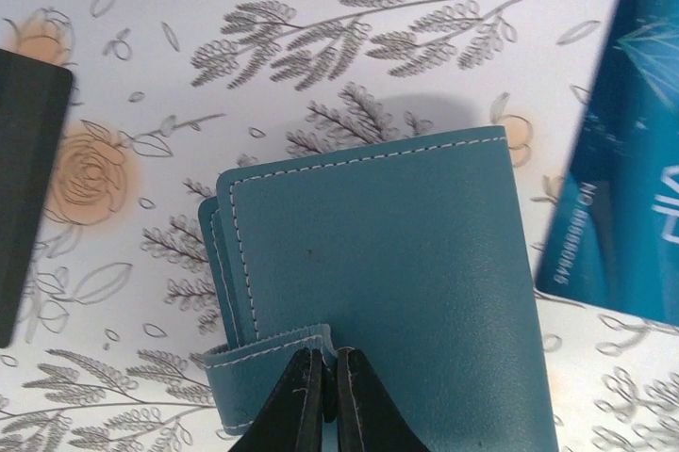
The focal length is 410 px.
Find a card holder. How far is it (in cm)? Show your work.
Position in the image: (364, 237)
Endpoints: (225, 330), (532, 287)
Apparent span = √((532 − 225)² + (330 − 287)²) = 310 px
Actual span ≈ 7.9 cm
Distance = focal length × actual span / apparent span = 410 × 7.9 / 310 = 10.4 cm
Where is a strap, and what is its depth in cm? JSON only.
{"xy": [245, 369], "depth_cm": 10.1}
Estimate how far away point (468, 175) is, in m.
0.09
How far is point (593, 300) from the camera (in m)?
0.11
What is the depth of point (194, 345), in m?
0.12
